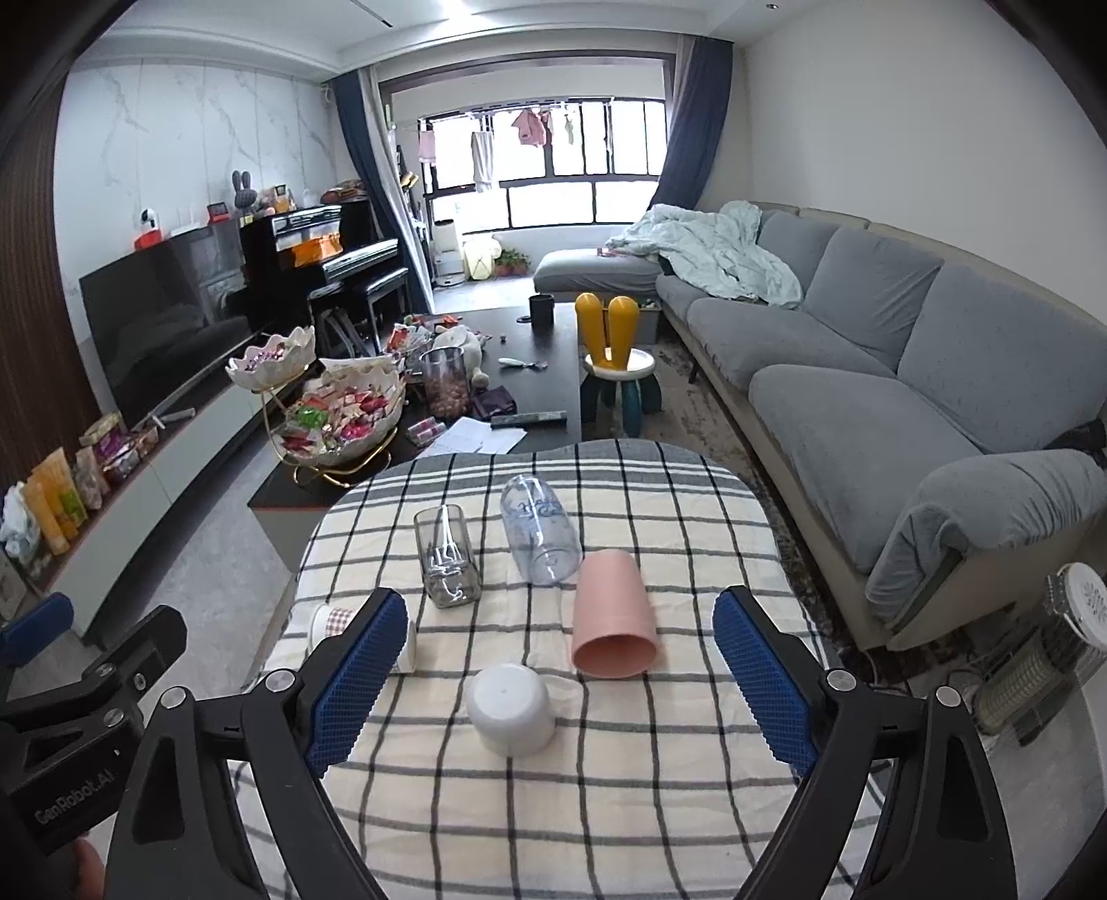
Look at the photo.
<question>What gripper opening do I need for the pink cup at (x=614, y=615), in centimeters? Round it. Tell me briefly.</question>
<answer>The pink cup at (x=614, y=615) measures 7cm across.</answer>
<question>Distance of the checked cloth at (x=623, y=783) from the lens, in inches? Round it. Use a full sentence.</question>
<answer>From the lens, the checked cloth at (x=623, y=783) is about 11in away.</answer>
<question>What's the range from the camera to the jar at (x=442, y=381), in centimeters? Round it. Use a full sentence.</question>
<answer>The estimated depth of the jar at (x=442, y=381) from the camera is 88cm.</answer>
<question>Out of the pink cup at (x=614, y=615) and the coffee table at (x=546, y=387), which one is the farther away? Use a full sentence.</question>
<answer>Depth comparison of the pink cup at (x=614, y=615) and the coffee table at (x=546, y=387): the farther is the coffee table.</answer>
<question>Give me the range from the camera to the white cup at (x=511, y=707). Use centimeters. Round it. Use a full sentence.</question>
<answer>Looking through the camera, the white cup at (x=511, y=707) is about 28cm away.</answer>
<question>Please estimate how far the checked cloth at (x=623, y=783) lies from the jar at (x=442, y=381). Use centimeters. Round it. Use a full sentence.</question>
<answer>In the real scene, the checked cloth at (x=623, y=783) and the jar at (x=442, y=381) are separated by 81cm, point to point.</answer>
